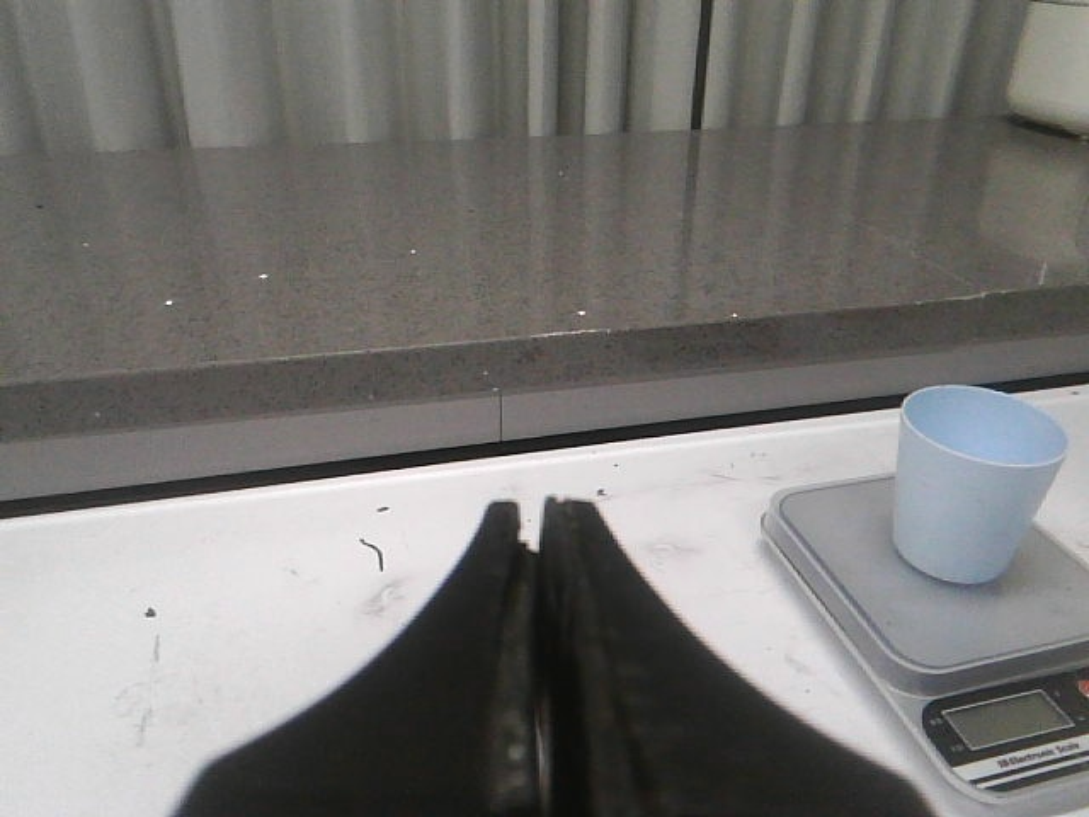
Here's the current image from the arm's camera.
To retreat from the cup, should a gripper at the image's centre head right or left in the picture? Left
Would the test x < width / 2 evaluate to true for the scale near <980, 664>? No
